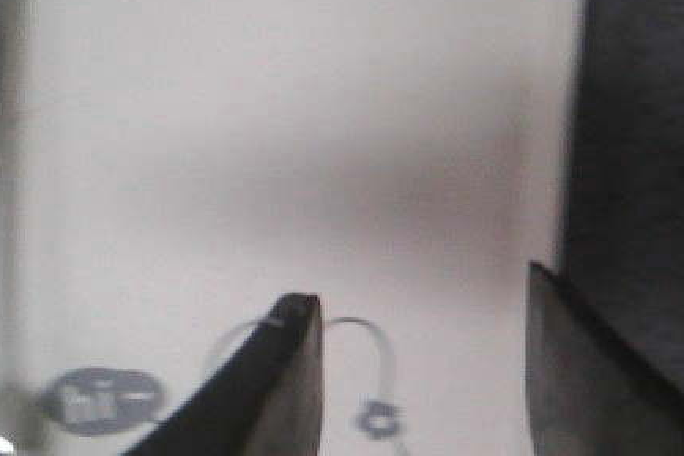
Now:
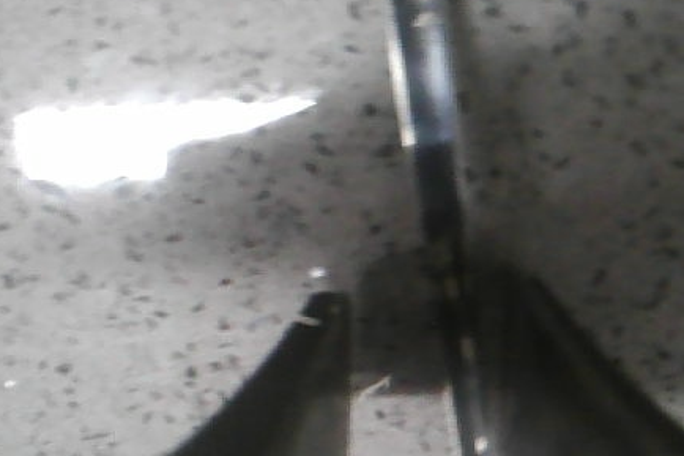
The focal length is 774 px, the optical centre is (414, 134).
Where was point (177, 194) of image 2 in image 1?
out of view
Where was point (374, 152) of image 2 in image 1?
out of view
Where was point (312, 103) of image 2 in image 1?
out of view
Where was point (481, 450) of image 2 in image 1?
out of view
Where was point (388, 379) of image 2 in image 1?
out of view
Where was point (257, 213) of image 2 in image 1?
out of view
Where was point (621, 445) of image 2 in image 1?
on the gripper
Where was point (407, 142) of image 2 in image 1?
out of view
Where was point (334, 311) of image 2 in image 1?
on the gripper
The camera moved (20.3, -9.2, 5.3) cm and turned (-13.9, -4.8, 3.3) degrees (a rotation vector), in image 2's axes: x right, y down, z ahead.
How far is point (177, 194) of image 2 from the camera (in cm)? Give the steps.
Match in image 1: out of view, so can't triangulate
Depth by eye ≈ 12.3 cm
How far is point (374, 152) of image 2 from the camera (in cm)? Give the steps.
Match in image 1: out of view, so can't triangulate
Depth by eye ≈ 12.0 cm
